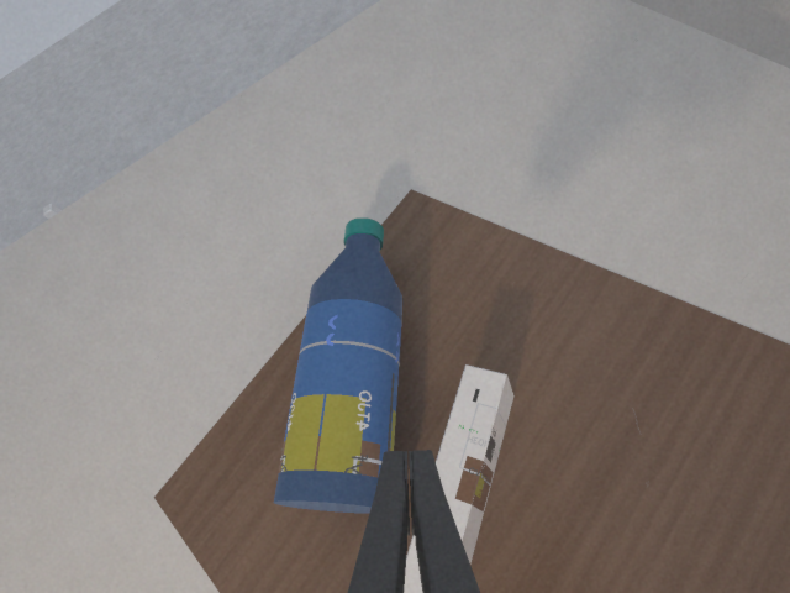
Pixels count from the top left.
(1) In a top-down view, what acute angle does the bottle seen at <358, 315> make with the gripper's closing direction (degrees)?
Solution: Approx. 85°.
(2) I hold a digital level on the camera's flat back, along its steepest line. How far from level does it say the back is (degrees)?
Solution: Approx. 35°.
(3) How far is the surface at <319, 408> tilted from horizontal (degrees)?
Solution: Approx. 0°.
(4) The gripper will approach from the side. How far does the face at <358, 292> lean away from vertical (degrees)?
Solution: Approx. 63°.
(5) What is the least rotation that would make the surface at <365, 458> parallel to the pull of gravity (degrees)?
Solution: Approx. 37°.
